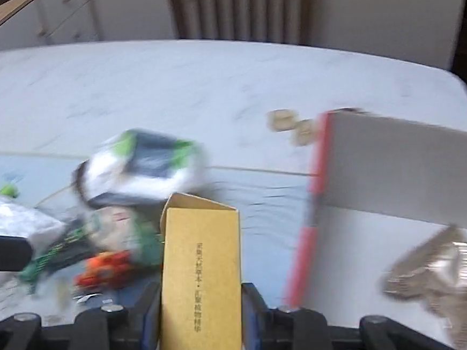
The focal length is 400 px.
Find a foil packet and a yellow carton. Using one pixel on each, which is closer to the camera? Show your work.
Foil packet: pixel (457, 278), depth ≈ 26.7 cm
Yellow carton: pixel (200, 288), depth ≈ 13.4 cm
Comparison: 13.4 < 26.7
Closer to the camera: yellow carton
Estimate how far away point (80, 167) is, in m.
0.438
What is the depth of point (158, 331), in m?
0.125
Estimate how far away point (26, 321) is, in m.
0.087
